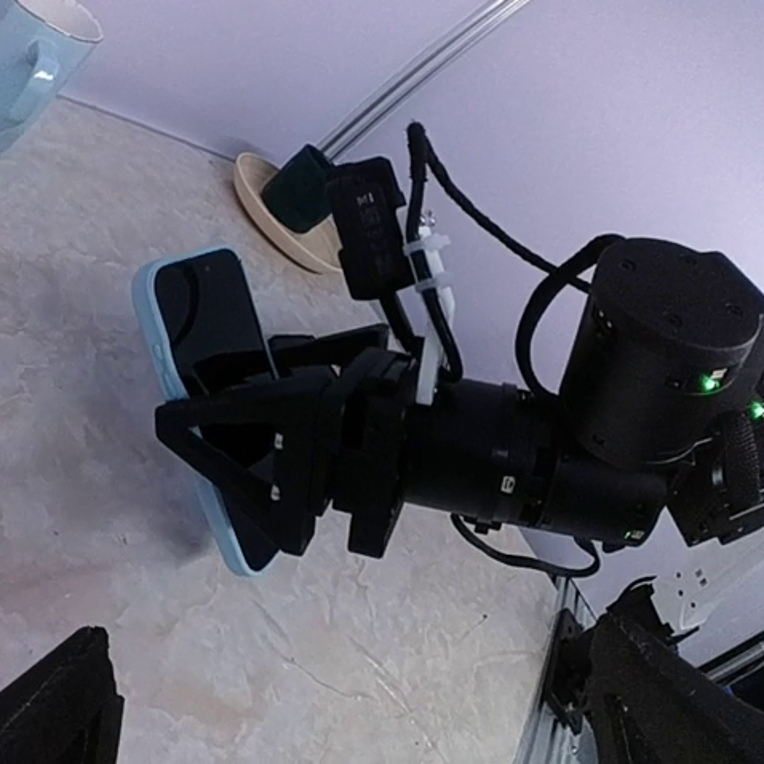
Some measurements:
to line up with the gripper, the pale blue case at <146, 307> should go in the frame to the right.
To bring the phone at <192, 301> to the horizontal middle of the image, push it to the right.
